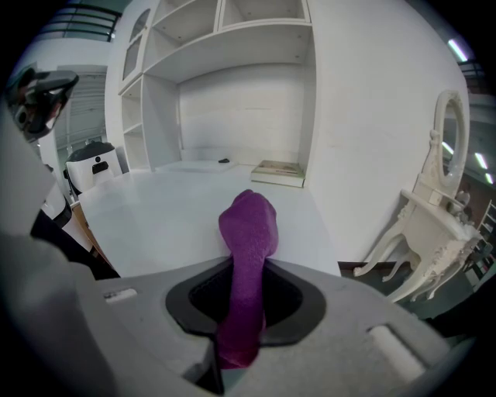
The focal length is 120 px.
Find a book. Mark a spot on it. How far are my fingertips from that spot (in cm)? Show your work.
Where the fingertips would meet: at (241, 254), depth ≈ 10.7 cm
Book: at (277, 173), depth ≈ 33.8 cm
Ahead = object depth - fingertip depth = 33.8 - 10.7 = 23.1 cm
Right of the fingertips ≈ 9.2 cm
Down from the fingertips ≈ -13.1 cm
Total distance = sqrt(ahead^2 + right^2 + down^2) = sqrt(23.1^2 + 9.2^2 + (-13.1)^2) = 28.1 cm
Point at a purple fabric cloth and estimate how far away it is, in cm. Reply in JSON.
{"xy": [249, 226], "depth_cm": 10.1}
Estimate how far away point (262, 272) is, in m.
0.09
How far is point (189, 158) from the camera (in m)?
0.64
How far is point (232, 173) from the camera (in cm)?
42.8
